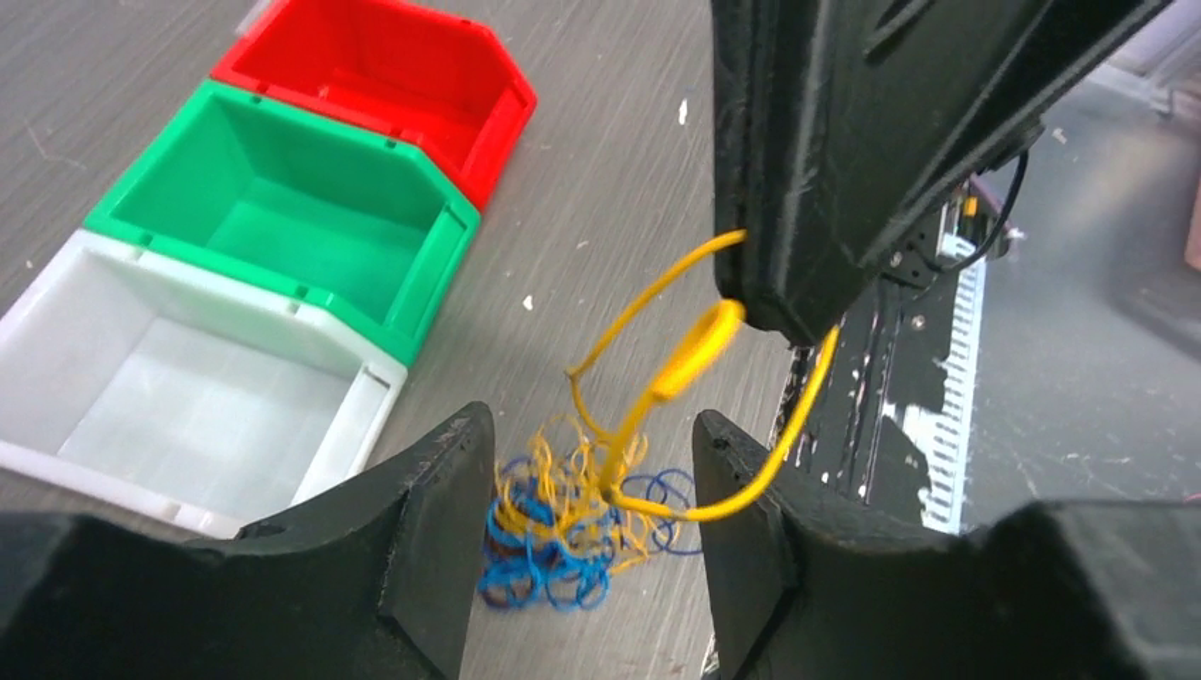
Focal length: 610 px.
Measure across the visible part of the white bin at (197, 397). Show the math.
Physical size ≈ 12.2 cm
Edges: (147, 514), (226, 279)
Apparent size = √((226 − 147)² + (514 − 279)²) = 248 px
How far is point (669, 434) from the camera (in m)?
0.41
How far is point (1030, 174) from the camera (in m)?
0.56
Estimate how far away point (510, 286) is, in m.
0.44
